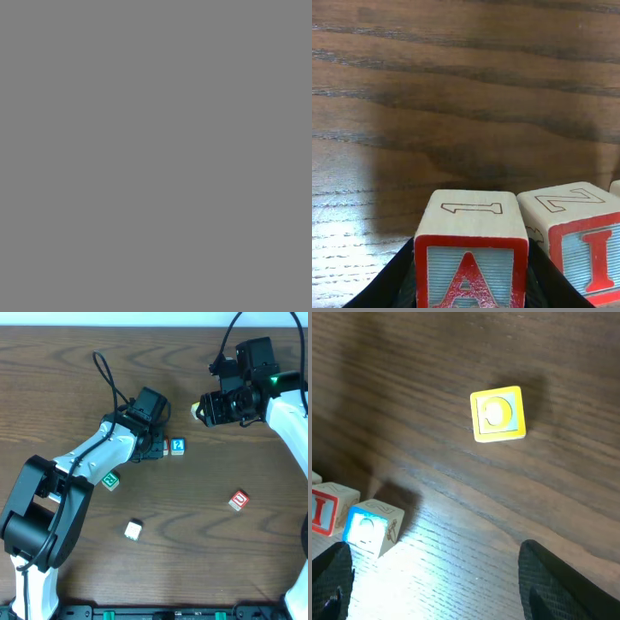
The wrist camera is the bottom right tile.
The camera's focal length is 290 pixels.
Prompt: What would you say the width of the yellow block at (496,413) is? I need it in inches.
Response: 1.2 inches wide.

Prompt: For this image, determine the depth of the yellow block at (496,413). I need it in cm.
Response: 17.1 centimetres.

